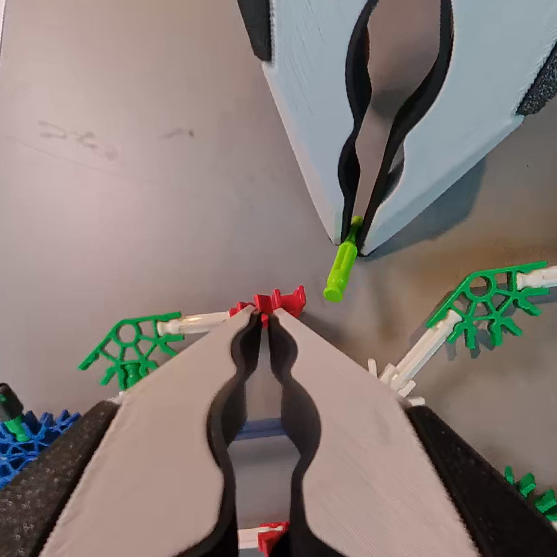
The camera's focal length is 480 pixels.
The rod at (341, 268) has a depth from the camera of 15.7 centimetres.
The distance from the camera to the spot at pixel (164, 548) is 6.3 centimetres.
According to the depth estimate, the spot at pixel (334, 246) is 17.9 centimetres from the camera.
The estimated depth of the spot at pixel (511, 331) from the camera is 15.3 centimetres.
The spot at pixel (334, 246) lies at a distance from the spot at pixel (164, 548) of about 13.1 centimetres.
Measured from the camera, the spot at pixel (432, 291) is 17.0 centimetres away.
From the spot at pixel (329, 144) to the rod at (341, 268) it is 3.8 centimetres.
